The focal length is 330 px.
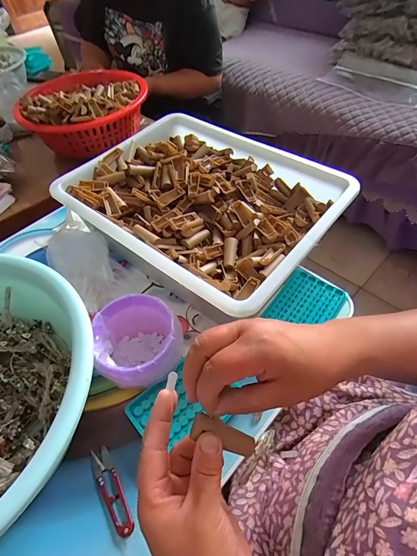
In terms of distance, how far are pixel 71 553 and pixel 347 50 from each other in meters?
1.528

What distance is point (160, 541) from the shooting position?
22.6 cm

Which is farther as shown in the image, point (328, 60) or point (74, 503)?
point (328, 60)

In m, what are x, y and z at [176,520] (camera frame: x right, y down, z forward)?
(-0.022, 0.166, 0.228)

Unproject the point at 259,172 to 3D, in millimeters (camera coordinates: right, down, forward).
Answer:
(92, -191, 604)

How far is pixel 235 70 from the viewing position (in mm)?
1312

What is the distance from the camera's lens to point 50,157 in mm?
1022

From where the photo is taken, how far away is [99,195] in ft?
1.799

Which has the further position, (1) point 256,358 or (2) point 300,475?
(2) point 300,475

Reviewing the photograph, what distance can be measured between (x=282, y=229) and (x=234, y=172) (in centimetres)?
16.3

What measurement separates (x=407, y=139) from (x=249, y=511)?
101.0 cm

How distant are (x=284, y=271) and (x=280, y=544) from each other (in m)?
0.281

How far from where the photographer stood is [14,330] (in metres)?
0.484

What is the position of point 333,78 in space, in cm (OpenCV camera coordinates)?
(43.7, -69.4, 115.8)

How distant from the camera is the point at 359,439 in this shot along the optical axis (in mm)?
320

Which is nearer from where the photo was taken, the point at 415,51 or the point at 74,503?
the point at 74,503

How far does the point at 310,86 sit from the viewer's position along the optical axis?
1164mm

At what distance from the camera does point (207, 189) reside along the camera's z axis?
1.881ft

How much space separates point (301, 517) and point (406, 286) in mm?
1051

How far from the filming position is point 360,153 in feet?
3.284

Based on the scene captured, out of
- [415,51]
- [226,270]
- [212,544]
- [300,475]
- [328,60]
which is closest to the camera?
[212,544]

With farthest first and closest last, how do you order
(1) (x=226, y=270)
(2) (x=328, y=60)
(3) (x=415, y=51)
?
(2) (x=328, y=60)
(3) (x=415, y=51)
(1) (x=226, y=270)

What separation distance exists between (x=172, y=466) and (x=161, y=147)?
1.734 feet
